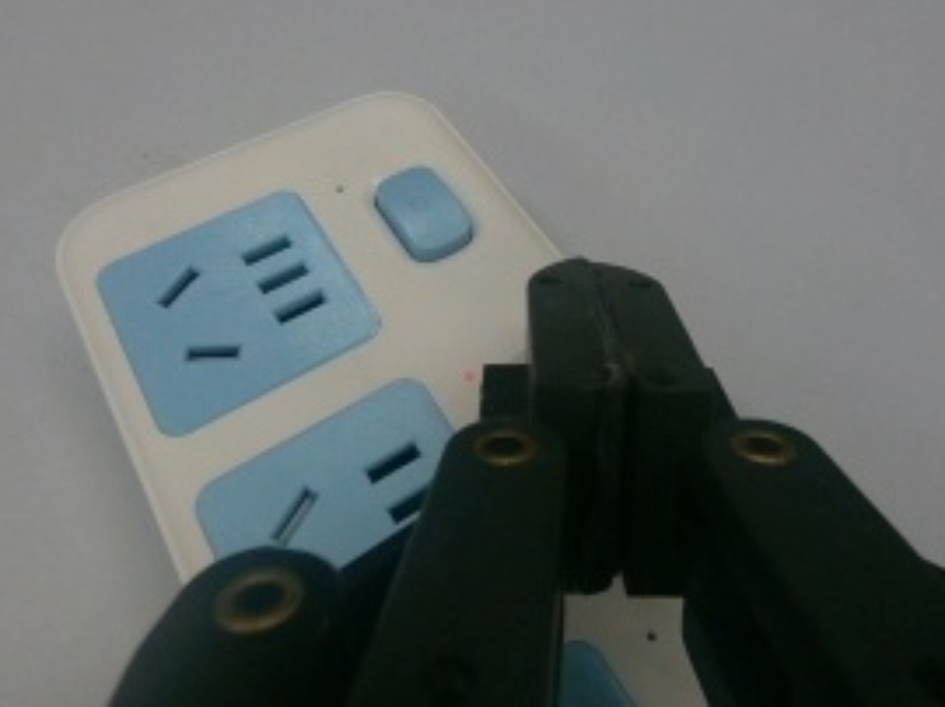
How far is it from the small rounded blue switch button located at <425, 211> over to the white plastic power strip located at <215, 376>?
4.2 centimetres.
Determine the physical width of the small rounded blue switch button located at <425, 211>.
1.3 centimetres.
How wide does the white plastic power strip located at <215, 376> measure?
6.9 centimetres.
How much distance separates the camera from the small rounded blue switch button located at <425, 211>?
12.7 centimetres.
